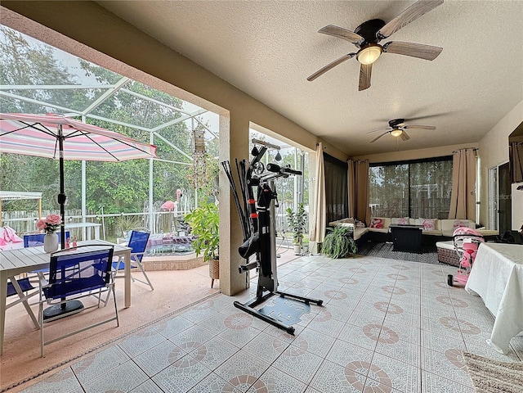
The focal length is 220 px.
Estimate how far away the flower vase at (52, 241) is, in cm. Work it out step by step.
Edges: (51, 232), (51, 253)
Real span ≈ 21.6 cm
Apparent span = 253 − 232 = 21 px
Distance from the camera = focal length × real span ÷ apparent span = 220 × 21.6 ÷ 21 = 226.3 cm
